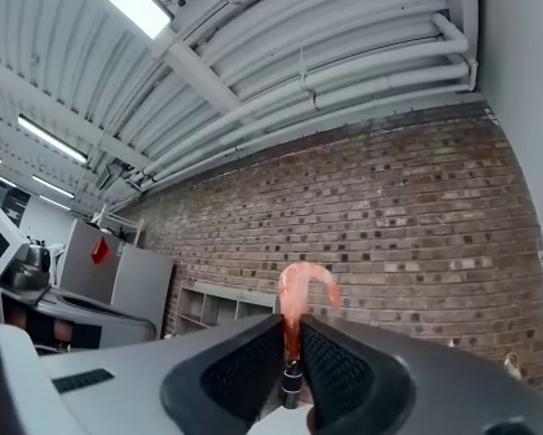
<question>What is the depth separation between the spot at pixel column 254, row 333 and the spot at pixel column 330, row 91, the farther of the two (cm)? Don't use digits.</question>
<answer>one hundred five centimetres</answer>
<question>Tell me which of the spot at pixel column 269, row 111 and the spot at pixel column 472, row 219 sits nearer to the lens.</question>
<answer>the spot at pixel column 472, row 219</answer>
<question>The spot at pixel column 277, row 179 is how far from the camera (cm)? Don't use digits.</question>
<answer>one hundred fifty centimetres</answer>
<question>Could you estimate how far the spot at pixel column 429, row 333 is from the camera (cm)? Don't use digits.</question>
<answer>sixty-three centimetres</answer>
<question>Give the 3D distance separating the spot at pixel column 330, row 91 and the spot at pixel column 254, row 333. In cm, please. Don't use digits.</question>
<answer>one hundred forty-three centimetres</answer>
